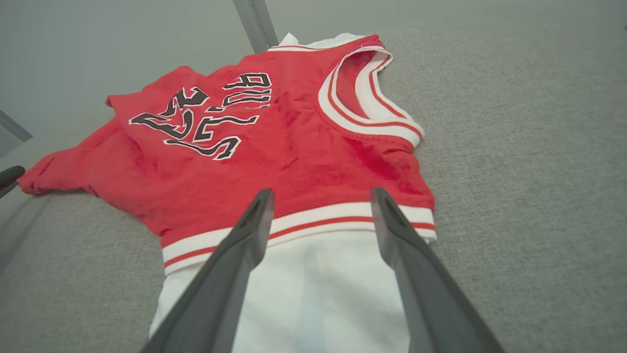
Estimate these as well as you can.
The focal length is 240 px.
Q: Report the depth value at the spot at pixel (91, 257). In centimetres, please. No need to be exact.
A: Estimated at 18 cm.
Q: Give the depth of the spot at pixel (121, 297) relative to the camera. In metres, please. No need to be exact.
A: 0.15 m or so.
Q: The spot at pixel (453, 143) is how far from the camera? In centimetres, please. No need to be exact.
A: Depth: 17 cm.
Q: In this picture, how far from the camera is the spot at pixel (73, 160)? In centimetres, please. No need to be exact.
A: That's 26 cm.
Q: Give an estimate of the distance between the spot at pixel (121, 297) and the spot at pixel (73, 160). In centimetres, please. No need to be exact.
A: Looks like 20 cm.
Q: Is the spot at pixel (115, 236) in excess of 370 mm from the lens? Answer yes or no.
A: No.
